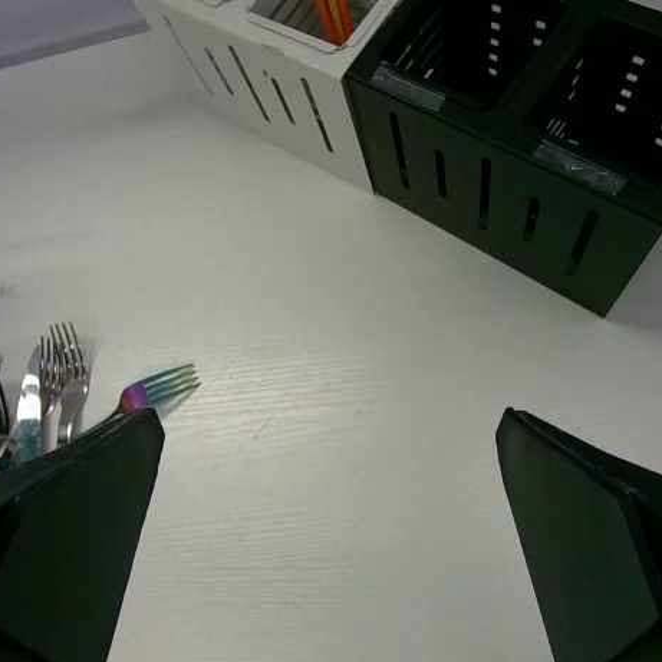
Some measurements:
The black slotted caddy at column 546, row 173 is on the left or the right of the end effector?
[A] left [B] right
[B]

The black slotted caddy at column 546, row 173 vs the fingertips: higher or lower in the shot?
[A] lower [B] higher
[B]

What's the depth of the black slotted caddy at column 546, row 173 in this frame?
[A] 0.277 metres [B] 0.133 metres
[A]

